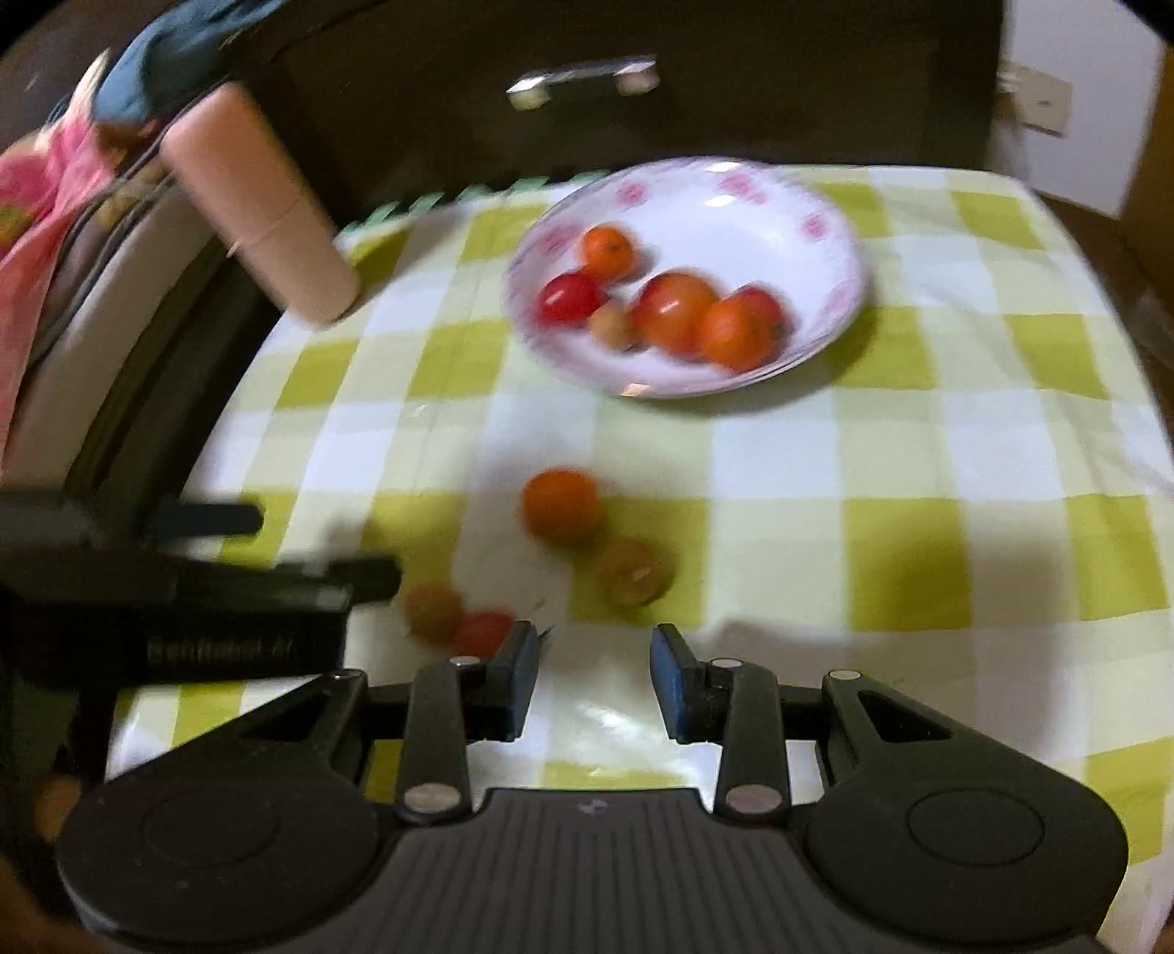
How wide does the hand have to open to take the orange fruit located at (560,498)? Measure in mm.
Something like 33mm.
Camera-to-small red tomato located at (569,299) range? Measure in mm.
Close to 256mm.
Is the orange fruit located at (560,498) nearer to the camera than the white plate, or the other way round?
The orange fruit, I think.
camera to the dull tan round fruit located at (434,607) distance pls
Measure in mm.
Roughly 222mm.
